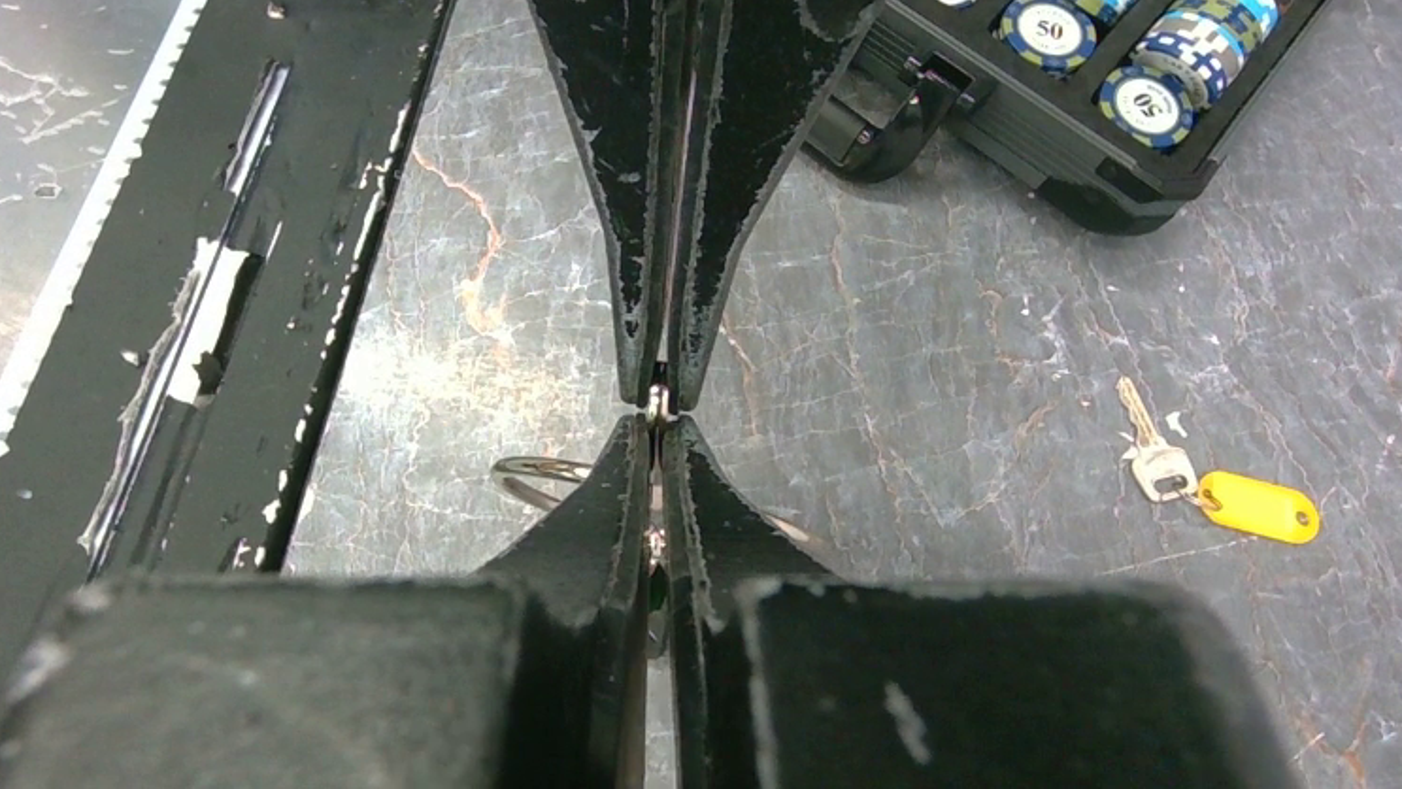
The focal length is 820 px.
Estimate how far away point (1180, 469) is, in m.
0.332
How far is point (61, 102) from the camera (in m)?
0.377
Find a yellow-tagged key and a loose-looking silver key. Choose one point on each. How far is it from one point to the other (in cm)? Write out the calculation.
Yellow-tagged key: pixel (1255, 506), depth ≈ 32.4 cm
Loose-looking silver key: pixel (1161, 467), depth ≈ 33.3 cm
Gap across the image ≈ 3.6 cm
Depth gap = 33.3 − 32.4 = 0.9 cm
Total distance = √(gap across the image² + depth gap²) = √(3.6² + 0.9²) = 3.7 cm
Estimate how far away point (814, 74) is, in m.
0.091
